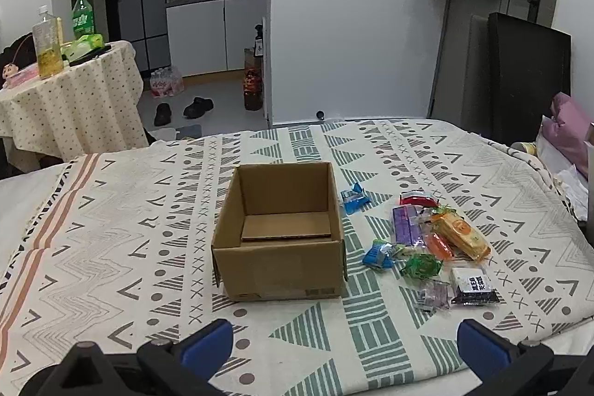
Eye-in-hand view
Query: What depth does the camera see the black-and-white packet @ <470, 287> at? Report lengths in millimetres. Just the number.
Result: 444
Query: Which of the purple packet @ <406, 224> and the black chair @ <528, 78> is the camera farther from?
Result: black chair
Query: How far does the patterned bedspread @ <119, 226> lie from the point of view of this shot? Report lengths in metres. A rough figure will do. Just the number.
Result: 0.54
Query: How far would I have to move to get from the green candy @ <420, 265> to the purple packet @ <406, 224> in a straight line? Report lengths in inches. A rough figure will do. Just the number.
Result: 4
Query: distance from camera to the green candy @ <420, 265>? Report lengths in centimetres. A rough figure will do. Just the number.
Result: 46
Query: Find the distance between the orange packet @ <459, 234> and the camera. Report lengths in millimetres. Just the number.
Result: 509
